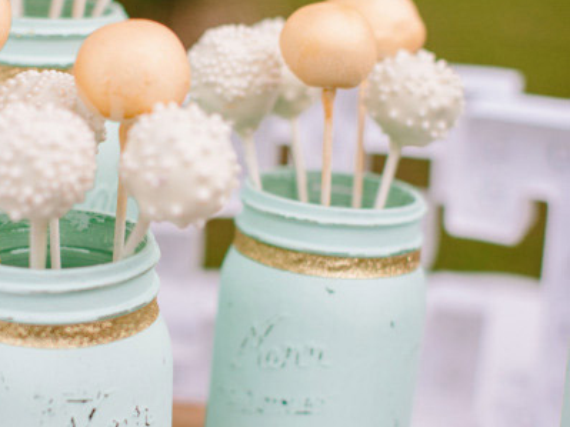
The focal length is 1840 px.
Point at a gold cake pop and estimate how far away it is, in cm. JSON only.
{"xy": [130, 82], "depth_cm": 58.3}
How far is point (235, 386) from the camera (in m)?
0.695
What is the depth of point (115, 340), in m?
0.606
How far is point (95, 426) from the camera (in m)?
0.604
